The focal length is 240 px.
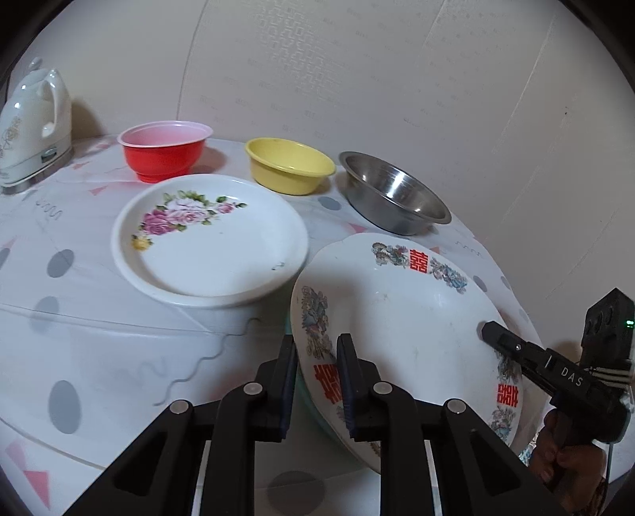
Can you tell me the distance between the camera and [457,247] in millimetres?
344

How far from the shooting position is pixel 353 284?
0.547 ft

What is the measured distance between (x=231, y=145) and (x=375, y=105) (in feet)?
0.867

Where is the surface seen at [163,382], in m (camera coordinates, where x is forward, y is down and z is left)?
(0.102, 0.058, 0.081)

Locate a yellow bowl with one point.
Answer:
(290, 165)

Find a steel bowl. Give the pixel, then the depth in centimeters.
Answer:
(397, 194), 34.6 centimeters

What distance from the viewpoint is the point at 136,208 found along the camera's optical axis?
0.149 meters

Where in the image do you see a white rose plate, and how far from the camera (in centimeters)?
[210, 246], 17.6 centimeters

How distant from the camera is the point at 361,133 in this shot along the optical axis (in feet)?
1.309

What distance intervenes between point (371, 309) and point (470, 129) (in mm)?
548

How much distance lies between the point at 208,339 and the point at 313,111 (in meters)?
0.392

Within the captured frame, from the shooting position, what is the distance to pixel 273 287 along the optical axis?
0.488 ft

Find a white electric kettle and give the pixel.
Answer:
[34,126]

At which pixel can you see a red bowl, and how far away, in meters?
(165, 151), 0.176 meters

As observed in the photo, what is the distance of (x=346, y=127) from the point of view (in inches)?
15.13

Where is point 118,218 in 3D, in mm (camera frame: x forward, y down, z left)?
(131, -41, 145)

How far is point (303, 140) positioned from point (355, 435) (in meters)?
0.440

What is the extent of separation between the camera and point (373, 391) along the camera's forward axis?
74mm

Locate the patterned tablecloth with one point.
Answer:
(99, 337)

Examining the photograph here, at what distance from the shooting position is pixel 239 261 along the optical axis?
181mm

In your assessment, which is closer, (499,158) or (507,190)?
(499,158)

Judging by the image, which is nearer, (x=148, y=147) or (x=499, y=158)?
(x=148, y=147)

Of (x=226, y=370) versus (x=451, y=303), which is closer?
(x=226, y=370)
